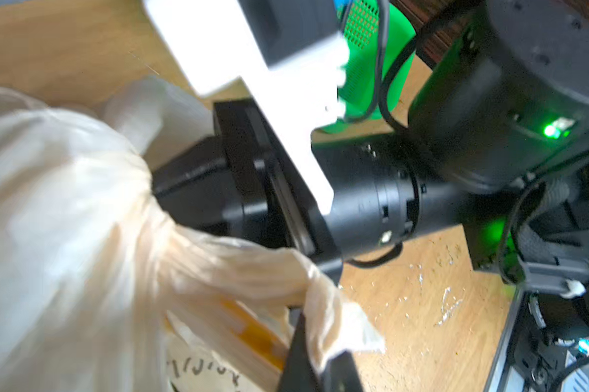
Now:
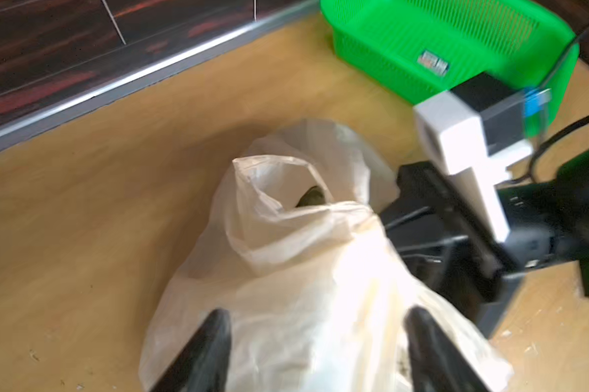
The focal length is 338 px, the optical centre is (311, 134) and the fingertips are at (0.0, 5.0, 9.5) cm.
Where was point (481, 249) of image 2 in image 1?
[295, 228]
